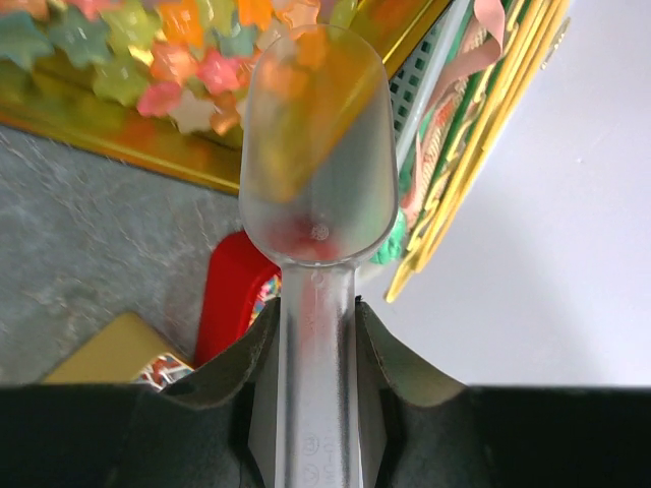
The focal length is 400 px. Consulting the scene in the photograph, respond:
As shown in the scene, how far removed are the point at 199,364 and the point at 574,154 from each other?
476 millimetres

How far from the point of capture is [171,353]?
0.30 metres

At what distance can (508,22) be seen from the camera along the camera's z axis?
242 millimetres

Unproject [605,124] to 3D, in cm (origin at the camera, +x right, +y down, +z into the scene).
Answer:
(29.9, -12.8, 41.7)

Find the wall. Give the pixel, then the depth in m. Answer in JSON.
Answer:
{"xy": [570, 255], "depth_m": 0.493}

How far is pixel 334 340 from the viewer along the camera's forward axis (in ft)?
0.41

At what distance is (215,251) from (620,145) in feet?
1.41

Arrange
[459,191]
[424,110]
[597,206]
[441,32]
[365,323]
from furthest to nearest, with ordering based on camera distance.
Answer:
1. [597,206]
2. [459,191]
3. [424,110]
4. [441,32]
5. [365,323]

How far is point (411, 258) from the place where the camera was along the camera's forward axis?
1.348 ft

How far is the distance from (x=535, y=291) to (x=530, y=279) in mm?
19

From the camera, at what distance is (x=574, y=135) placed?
1.437 feet

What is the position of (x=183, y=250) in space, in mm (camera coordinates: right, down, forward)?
(-112, 5, 318)

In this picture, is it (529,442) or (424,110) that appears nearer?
(529,442)

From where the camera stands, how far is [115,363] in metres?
0.28

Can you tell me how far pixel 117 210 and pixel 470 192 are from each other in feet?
1.45

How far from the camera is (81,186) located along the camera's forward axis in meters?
0.22

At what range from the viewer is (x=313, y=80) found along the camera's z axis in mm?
142

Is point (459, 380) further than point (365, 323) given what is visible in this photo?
No
